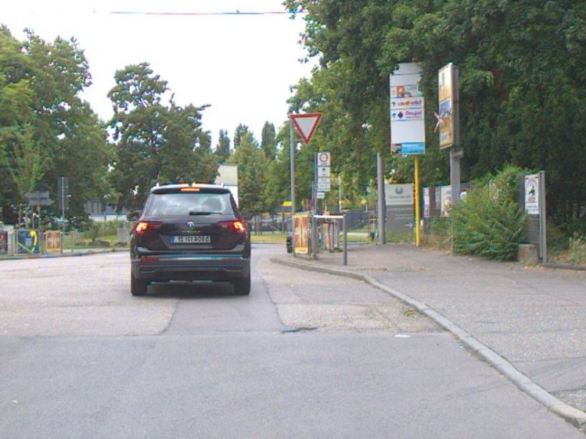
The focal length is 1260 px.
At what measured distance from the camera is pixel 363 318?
598 inches

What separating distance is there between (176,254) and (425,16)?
51.1ft

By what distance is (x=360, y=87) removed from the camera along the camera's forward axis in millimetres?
40971

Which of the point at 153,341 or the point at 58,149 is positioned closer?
the point at 153,341

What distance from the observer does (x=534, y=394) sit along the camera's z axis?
9673mm

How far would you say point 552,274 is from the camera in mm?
20614

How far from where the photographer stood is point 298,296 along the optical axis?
60.7ft

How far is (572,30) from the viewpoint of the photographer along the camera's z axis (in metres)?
22.0

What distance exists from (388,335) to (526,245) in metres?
10.7

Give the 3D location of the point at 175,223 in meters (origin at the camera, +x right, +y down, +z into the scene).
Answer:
(-1.67, 0.05, 18.00)

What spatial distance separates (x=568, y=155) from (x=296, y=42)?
21142 millimetres

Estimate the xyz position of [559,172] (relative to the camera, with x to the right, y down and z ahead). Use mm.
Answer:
(5522, -933, 26189)

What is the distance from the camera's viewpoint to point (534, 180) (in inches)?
928

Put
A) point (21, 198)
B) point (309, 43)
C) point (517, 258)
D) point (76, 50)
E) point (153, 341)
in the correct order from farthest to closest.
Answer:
point (76, 50) → point (21, 198) → point (309, 43) → point (517, 258) → point (153, 341)

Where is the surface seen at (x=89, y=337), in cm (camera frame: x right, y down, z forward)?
(-215, 120, 1337)

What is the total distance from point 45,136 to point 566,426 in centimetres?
6502

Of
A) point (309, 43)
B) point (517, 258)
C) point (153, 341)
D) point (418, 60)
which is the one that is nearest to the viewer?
point (153, 341)

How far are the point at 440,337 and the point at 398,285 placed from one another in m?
7.03

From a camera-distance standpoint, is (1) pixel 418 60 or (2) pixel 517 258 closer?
(2) pixel 517 258

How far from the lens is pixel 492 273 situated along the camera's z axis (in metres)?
21.1

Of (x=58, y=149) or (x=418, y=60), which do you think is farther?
(x=58, y=149)

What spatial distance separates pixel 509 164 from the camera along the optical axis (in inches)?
1066

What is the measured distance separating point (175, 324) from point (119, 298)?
12.7ft
